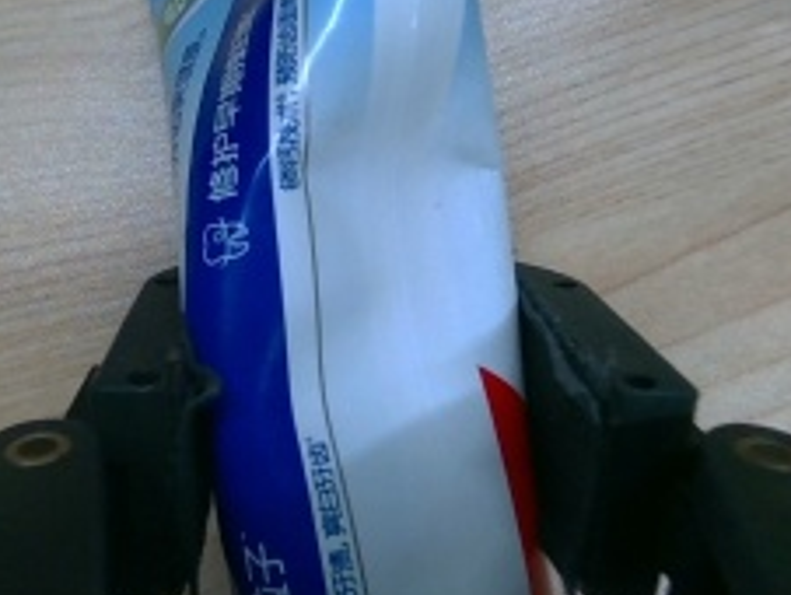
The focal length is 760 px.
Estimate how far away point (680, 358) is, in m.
0.109
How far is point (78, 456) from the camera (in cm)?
6.8
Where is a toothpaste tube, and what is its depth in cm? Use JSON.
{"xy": [348, 278], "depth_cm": 6.7}
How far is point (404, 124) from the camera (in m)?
0.069
